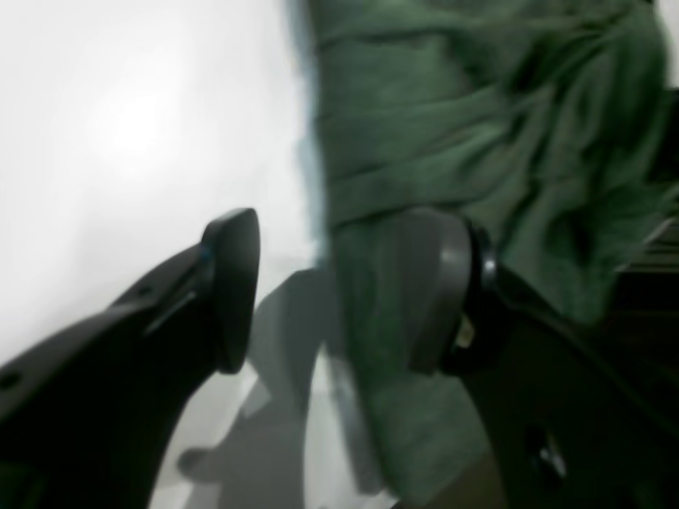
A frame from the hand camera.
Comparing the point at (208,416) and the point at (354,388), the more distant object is the point at (354,388).
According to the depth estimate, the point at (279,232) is 144 mm from the camera.
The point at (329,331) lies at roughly 152 mm from the camera.
